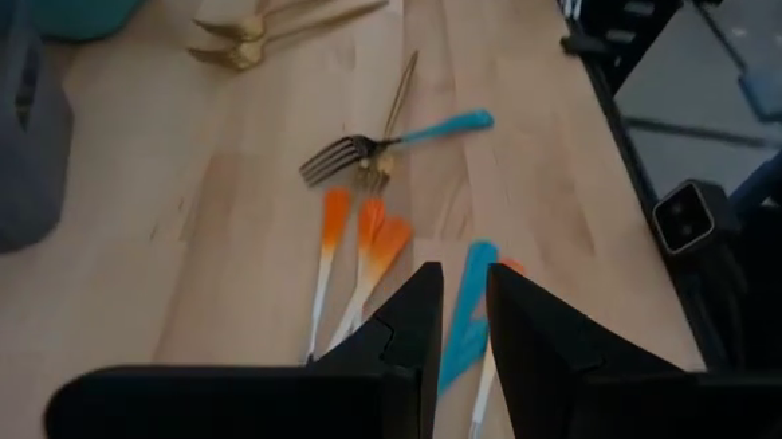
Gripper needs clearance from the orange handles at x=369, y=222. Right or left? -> right
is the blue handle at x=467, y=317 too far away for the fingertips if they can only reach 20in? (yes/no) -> no
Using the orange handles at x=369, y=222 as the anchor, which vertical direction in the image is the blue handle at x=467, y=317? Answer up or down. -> down
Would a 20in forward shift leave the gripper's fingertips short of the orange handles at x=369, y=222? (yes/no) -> no
